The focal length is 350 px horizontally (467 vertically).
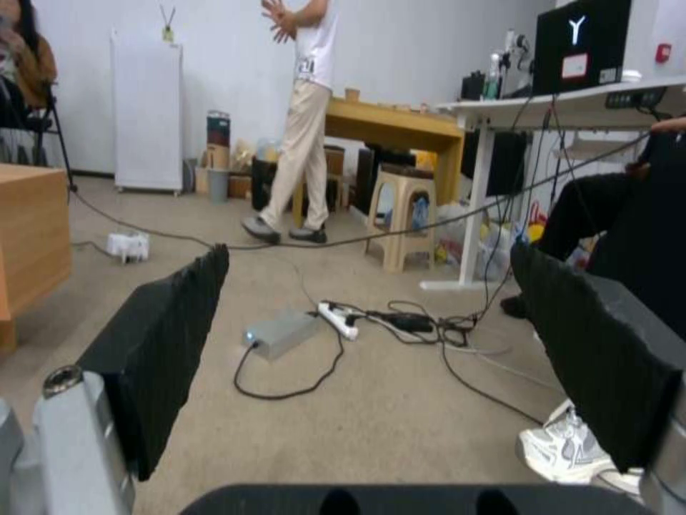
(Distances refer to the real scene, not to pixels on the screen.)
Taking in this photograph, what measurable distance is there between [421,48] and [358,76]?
82.7 centimetres

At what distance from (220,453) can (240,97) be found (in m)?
3.467

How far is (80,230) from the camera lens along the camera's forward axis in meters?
2.051

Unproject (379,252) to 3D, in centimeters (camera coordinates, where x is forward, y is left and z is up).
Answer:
(240.5, -24.6, 3.6)

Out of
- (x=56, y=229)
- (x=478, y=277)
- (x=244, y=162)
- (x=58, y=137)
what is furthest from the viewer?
(x=244, y=162)

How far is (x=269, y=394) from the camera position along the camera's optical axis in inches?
38.53

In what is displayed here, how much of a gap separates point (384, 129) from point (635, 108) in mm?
1863

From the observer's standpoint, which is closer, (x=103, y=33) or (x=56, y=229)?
(x=56, y=229)

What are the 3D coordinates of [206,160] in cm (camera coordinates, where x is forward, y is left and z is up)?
(362.1, 143.1, 77.6)

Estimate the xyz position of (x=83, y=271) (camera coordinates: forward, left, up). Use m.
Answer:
(1.531, 1.153, -0.038)

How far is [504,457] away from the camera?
0.880m

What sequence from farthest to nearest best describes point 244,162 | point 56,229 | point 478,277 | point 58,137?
point 244,162 → point 58,137 → point 478,277 → point 56,229

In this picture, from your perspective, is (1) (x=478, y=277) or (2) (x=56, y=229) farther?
(1) (x=478, y=277)

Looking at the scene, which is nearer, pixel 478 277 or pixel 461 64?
pixel 478 277

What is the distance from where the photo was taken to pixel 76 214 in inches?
90.71

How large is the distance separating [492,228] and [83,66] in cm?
378.1

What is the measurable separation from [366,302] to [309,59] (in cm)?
126.3

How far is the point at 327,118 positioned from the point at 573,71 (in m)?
1.643

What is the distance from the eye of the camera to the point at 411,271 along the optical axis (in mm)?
2127

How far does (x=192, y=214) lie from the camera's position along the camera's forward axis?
270.3 cm

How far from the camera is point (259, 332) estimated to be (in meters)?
1.172

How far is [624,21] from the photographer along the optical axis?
1132 millimetres

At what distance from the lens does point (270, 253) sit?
2.097 metres
